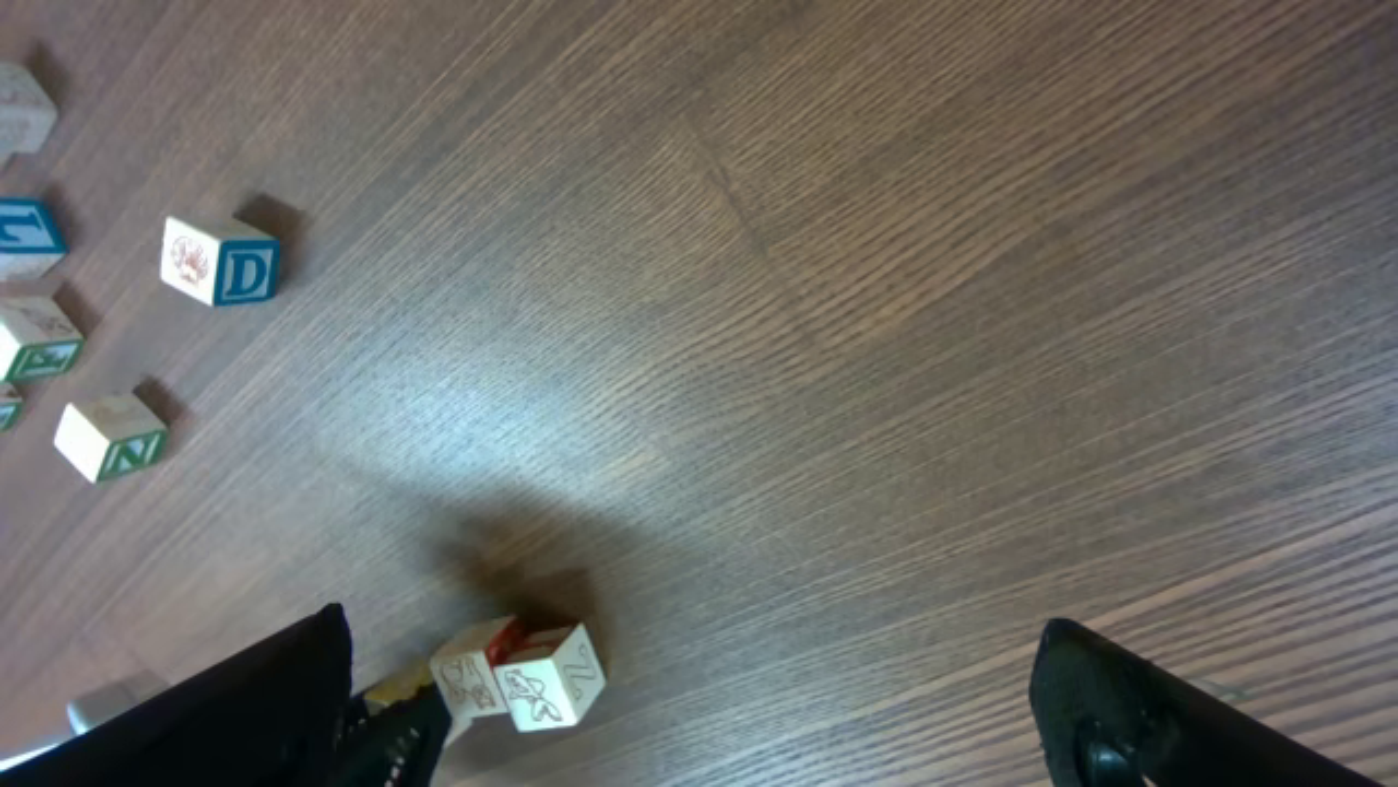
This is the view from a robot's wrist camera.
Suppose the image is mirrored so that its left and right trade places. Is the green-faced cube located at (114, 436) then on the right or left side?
right
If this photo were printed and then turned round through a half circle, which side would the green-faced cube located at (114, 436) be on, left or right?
right
